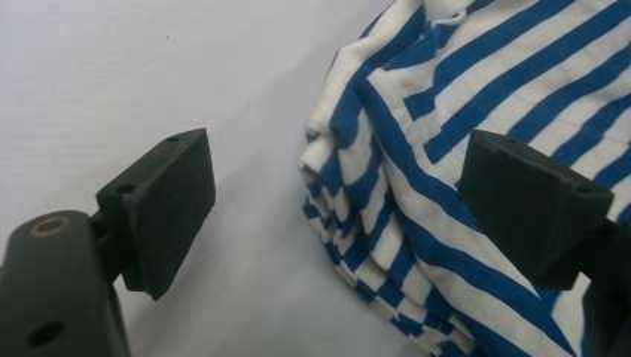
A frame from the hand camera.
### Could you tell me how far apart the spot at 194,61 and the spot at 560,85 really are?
152 mm

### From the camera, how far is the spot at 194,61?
134 mm

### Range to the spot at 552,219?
69 mm

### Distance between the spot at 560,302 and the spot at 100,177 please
157 mm

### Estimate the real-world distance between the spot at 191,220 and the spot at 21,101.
87 mm

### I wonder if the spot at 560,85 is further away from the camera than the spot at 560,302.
yes

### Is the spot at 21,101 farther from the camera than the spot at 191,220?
yes

